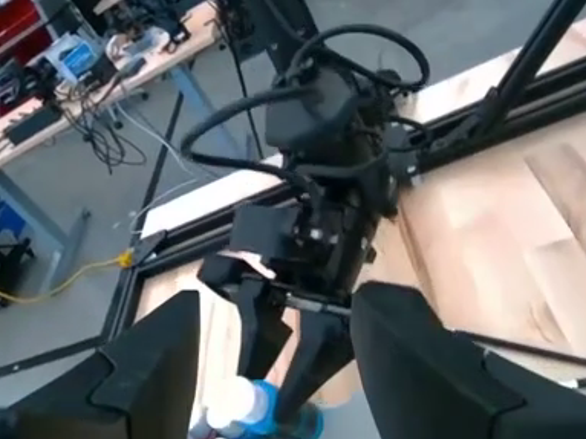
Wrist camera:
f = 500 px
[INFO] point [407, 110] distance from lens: 73.5 centimetres
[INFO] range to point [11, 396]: 208.9 centimetres
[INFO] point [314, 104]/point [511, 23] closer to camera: point [314, 104]
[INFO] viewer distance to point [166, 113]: 363.9 centimetres
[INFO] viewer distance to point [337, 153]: 34.2 centimetres
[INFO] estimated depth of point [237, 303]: 36.7 centimetres
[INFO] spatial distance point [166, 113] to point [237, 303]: 350.3 centimetres
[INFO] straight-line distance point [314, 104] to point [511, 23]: 255.2 centimetres
